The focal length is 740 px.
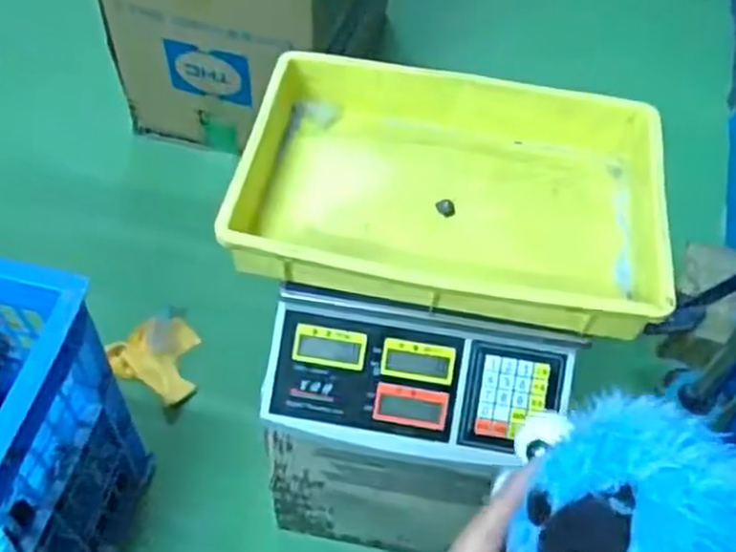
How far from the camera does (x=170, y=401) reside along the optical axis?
1072 millimetres

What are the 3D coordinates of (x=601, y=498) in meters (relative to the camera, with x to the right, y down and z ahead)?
(0.111, 0.106, 0.353)

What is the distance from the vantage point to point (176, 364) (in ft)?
3.627

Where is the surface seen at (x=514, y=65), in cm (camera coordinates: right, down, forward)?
(44.9, -64.6, 226.4)

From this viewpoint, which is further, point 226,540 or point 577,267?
point 226,540

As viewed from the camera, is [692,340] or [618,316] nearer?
[618,316]

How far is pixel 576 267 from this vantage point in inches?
25.61

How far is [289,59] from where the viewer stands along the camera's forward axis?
2.360 feet

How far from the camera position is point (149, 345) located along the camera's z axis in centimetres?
112.4

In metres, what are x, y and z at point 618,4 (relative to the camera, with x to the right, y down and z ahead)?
(0.694, -0.752, 2.045)

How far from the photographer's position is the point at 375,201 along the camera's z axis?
677mm

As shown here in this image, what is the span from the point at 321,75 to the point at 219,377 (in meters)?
0.541

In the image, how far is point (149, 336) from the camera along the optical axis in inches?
44.65

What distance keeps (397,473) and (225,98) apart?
0.763 metres

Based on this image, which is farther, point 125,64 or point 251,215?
point 125,64

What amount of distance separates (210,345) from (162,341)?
7.3 centimetres

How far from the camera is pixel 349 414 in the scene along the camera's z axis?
64.0cm

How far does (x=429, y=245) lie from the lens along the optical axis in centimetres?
65.3

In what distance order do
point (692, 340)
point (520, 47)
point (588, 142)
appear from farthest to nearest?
point (520, 47)
point (692, 340)
point (588, 142)

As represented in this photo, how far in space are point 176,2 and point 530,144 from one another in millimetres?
686

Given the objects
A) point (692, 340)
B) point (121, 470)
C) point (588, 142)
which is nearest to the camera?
point (588, 142)

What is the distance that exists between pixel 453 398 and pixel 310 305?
14.7 centimetres

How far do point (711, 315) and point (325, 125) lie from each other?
776 mm
